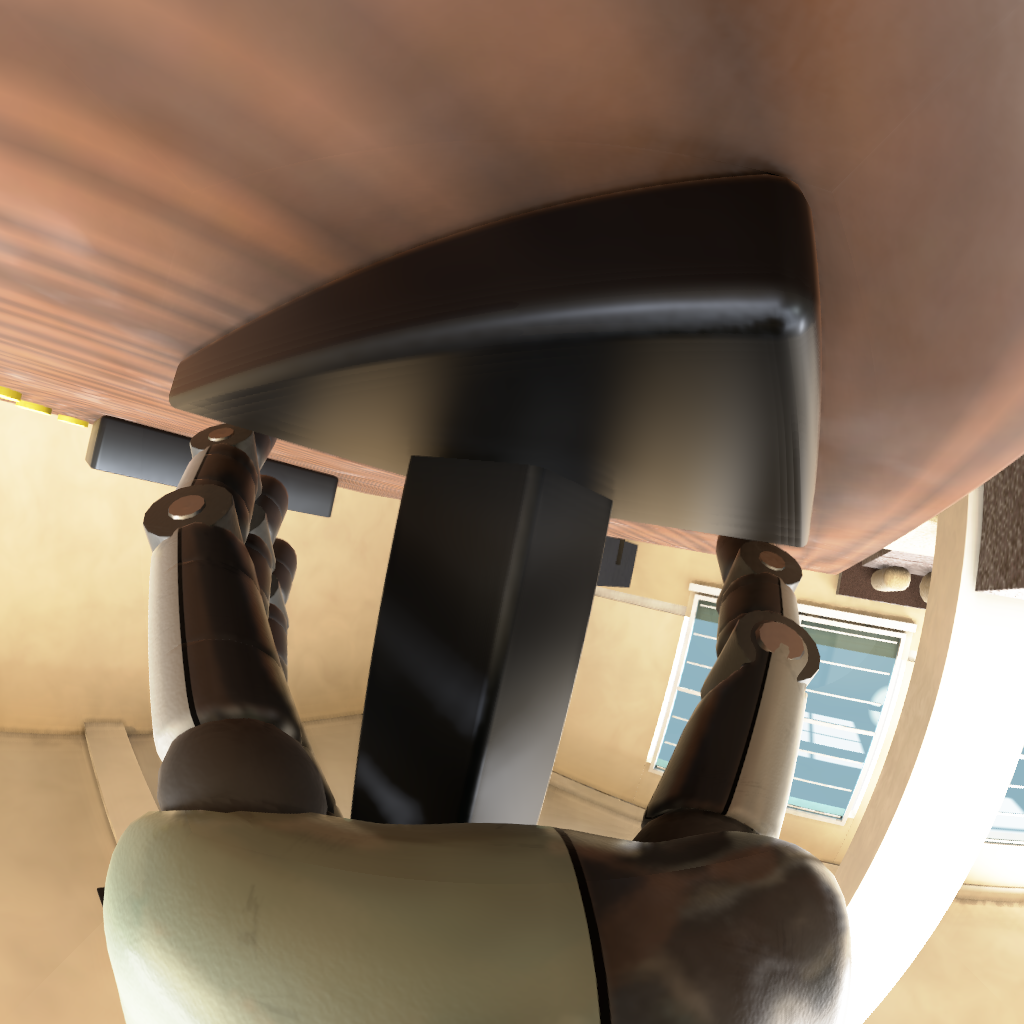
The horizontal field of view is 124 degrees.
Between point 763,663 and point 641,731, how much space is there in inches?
140.22

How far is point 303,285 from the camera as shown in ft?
0.14

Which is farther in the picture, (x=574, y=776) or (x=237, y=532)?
(x=574, y=776)

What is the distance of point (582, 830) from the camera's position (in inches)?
109.43

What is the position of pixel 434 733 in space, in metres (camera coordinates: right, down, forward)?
(-0.012, 0.035, 0.068)

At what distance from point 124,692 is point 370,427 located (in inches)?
143.00

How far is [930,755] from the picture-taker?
1.257ft

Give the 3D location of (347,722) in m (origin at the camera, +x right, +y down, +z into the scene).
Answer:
(-1.473, 1.885, 3.784)

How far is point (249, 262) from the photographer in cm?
3.7

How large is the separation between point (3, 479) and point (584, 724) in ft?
14.21

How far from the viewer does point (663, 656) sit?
3.16 m

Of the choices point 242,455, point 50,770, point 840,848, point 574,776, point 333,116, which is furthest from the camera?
point 574,776

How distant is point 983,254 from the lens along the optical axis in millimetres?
14

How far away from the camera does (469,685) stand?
6.6 cm

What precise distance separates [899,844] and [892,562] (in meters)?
1.83

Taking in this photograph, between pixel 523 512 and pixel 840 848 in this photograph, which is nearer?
pixel 523 512

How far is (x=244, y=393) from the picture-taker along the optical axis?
0.05 metres

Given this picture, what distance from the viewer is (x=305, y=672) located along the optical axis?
3.53 m

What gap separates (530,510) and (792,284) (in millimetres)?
51

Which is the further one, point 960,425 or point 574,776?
point 574,776

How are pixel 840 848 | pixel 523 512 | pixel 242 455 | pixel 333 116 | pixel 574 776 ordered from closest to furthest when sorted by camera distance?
pixel 333 116 < pixel 523 512 < pixel 242 455 < pixel 840 848 < pixel 574 776

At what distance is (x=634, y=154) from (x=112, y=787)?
122.87 inches

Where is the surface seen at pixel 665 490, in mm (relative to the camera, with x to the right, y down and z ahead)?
(21, -3, 63)
